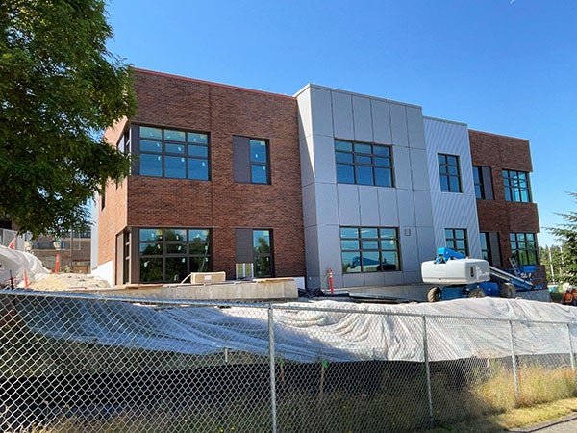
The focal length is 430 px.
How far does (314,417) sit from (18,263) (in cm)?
1303

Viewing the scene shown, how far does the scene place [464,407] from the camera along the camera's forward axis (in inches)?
255

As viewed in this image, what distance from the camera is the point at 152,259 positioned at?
15070 mm

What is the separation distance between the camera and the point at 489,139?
25641mm

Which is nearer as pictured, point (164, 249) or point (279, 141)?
point (164, 249)

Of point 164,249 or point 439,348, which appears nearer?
point 439,348

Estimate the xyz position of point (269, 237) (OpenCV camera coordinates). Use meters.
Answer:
(-0.76, 0.84, 17.58)

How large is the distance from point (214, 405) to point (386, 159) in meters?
16.5

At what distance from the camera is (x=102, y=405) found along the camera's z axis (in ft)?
15.7

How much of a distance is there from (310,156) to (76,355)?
14.0m

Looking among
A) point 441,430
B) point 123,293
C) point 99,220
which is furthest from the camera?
point 99,220

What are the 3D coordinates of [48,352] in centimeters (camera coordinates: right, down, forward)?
(-274, 156, 496)

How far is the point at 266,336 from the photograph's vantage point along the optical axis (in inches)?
268

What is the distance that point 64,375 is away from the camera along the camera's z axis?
4.88 meters

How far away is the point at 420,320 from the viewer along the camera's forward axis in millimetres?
8719

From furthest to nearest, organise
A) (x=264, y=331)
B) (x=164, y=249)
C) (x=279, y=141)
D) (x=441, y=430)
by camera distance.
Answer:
(x=279, y=141) → (x=164, y=249) → (x=264, y=331) → (x=441, y=430)

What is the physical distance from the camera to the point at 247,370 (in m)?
6.10

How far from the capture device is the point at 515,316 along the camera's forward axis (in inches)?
449

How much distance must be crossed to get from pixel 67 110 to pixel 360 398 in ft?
19.2

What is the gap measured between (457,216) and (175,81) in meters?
15.1

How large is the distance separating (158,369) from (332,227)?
1292 cm

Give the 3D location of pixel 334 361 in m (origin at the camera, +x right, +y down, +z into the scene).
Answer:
(0.66, 2.09, 6.26)
